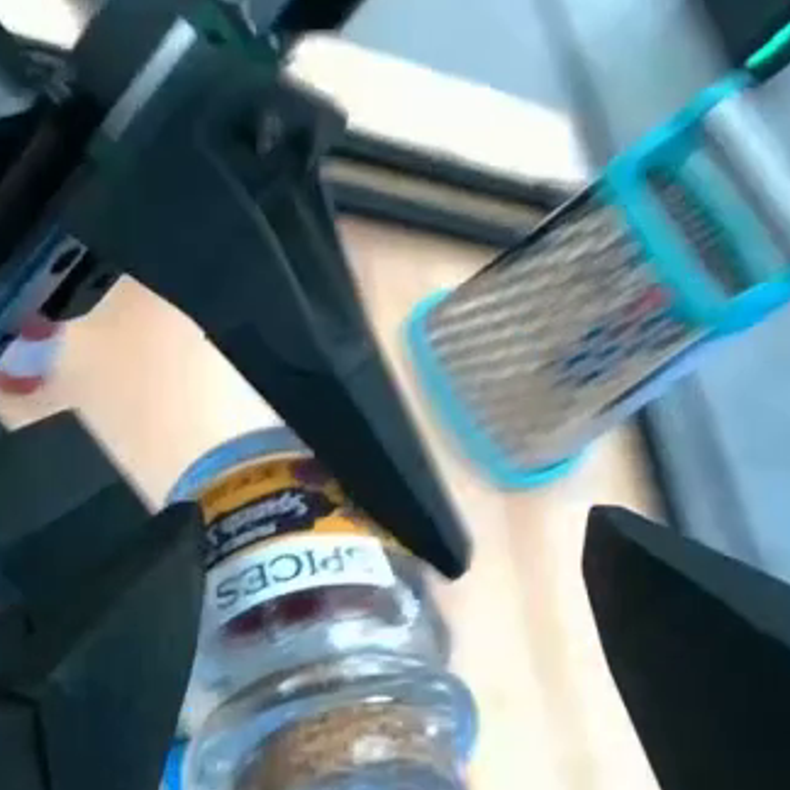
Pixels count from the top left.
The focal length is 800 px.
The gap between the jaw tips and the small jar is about 1 inch.
